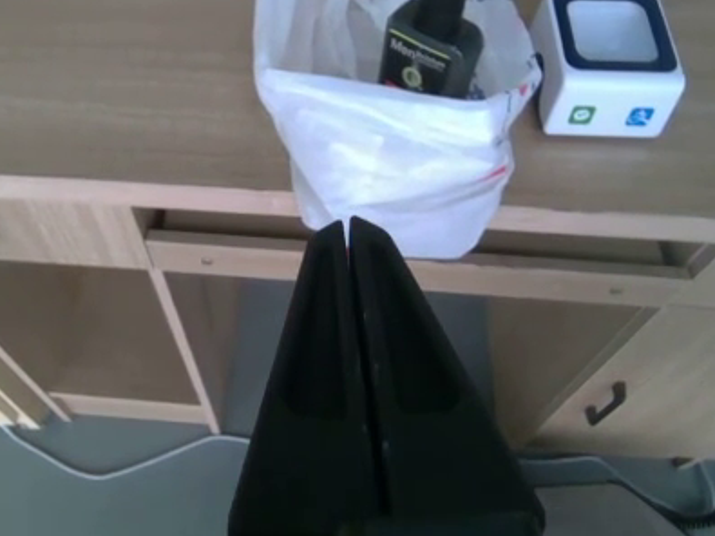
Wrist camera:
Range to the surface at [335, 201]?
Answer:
14.4 in
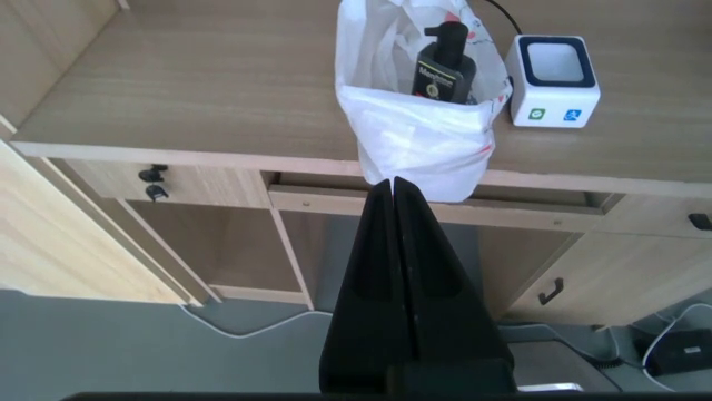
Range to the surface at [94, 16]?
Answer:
22.3 in
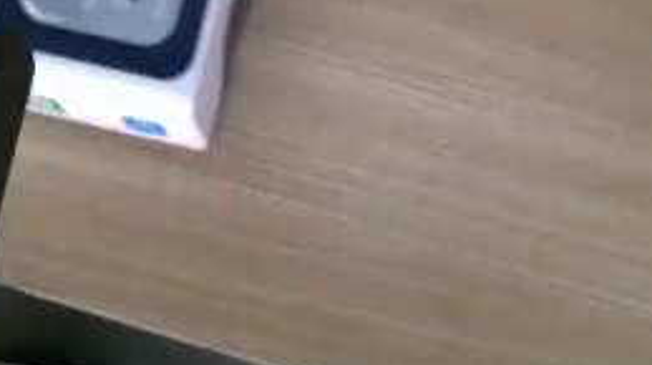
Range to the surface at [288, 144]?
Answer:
14.2 in
